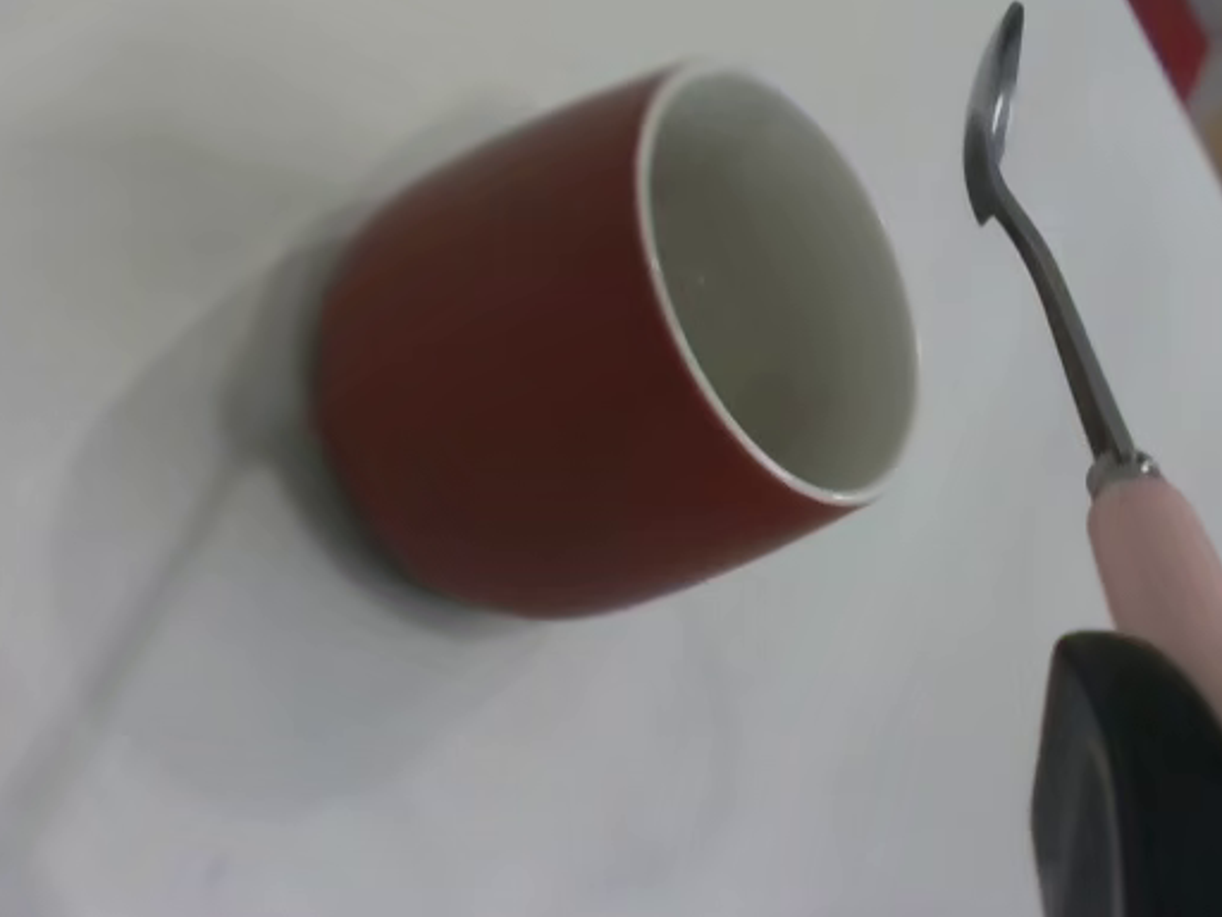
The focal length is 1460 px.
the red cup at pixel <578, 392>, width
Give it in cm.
Somewhere near 11.4 cm.

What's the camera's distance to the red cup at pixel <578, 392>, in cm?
I'd estimate 23.3 cm.

